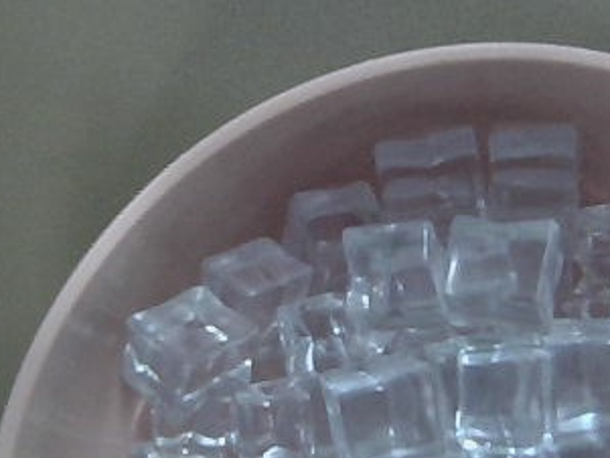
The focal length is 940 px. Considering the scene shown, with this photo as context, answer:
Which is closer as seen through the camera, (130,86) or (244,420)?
(244,420)

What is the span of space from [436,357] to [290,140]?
63mm

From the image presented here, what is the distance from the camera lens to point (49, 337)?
0.582ft

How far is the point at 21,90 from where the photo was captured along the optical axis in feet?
0.907

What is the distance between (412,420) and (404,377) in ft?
0.034

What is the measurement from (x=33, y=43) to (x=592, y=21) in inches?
6.64

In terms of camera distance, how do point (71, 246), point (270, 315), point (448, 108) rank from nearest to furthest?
1. point (448, 108)
2. point (270, 315)
3. point (71, 246)

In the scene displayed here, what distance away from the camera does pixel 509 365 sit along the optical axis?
220mm

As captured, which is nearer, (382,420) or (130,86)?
(382,420)

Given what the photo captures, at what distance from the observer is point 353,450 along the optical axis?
22.1cm

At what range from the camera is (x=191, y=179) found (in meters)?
0.183

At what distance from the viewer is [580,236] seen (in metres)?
0.228

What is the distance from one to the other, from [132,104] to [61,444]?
11.3 cm

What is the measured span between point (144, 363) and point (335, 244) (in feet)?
0.176

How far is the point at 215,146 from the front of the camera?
7.11 inches

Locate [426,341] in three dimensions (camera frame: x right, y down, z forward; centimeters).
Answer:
(2.8, 2.6, 21.9)

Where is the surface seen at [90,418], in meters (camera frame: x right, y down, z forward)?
(-0.050, 0.044, 0.217)

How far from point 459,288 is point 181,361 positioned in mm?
68

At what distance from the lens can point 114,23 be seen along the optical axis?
278mm

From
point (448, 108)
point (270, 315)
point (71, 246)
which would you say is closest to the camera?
point (448, 108)

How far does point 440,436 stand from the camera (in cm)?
22.0

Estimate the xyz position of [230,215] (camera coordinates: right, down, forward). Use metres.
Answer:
(-0.018, -0.003, 0.222)
